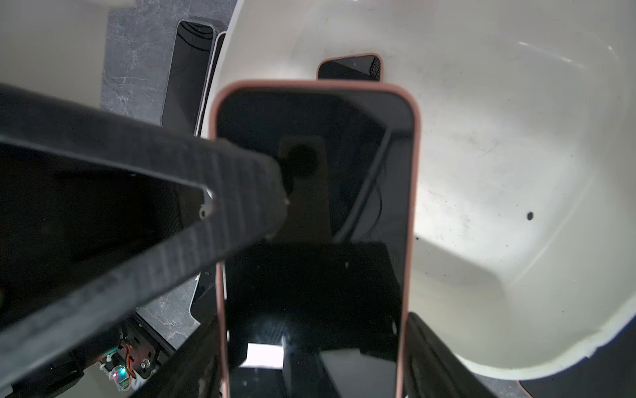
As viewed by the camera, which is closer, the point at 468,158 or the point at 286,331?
the point at 286,331

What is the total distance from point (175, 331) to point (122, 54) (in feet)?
1.498

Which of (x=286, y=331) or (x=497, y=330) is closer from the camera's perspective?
(x=286, y=331)

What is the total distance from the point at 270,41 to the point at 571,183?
32.7cm

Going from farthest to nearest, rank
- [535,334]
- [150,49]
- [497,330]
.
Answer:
[150,49] → [497,330] → [535,334]

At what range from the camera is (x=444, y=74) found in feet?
0.742

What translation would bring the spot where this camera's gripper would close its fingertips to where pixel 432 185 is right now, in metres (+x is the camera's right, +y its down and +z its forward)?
(0.129, -0.063, 0.142)

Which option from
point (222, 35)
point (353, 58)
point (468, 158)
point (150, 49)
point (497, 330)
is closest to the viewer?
point (497, 330)

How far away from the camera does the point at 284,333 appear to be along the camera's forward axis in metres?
0.092

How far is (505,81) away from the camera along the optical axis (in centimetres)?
21.1

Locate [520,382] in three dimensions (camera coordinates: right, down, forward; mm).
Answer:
(211, 172, 223)

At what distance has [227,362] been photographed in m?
0.091

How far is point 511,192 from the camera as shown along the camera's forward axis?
0.705 feet

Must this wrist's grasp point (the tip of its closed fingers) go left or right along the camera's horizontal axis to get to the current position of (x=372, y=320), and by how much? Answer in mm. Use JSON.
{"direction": "right", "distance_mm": 25}

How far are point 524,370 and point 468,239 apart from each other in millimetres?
105

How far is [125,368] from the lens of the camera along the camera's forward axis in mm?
399

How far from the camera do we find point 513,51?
0.207 m

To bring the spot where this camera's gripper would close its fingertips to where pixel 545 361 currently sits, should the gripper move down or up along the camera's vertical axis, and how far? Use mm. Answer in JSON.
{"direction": "down", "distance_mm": 54}

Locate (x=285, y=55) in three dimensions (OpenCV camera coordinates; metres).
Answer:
(-0.033, -0.167, 0.279)

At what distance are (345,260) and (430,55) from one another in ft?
0.777

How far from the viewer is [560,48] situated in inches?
7.72

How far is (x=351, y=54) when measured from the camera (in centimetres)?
25.3

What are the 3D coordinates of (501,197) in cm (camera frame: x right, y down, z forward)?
(18.6, -0.1, 21.8)

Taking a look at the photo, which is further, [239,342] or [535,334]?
[535,334]

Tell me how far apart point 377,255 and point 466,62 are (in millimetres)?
232

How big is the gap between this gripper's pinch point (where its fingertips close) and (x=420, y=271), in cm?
19.7
